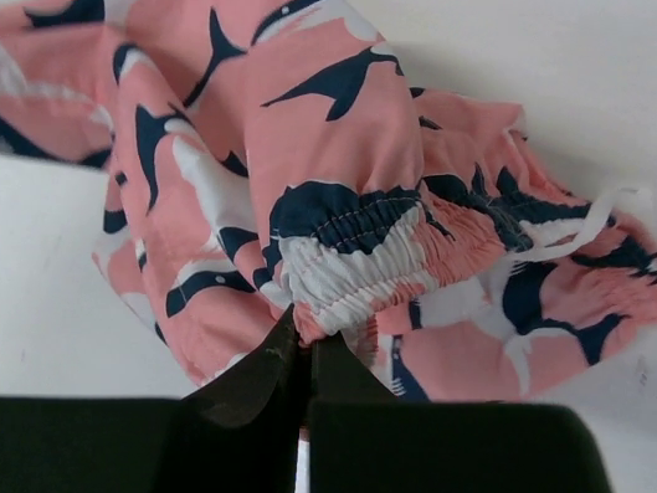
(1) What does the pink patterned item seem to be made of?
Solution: It seems to be made of a soft, thin woven fabric.
(2) Work out whether the spot near x=357, y=273 or the spot at x=636, y=111 is the more distant one.
Solution: The spot at x=636, y=111.
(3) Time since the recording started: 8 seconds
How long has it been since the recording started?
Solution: 8 seconds
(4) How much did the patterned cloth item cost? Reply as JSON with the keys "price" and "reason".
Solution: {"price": null, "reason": "The photo can't show what the item cost."}
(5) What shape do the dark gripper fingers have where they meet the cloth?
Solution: They narrow to a pointed, tapered tip.
(6) What's the camera's distance to the spot at x=58, y=252? Roughly is fine.
Solution: 531 mm.
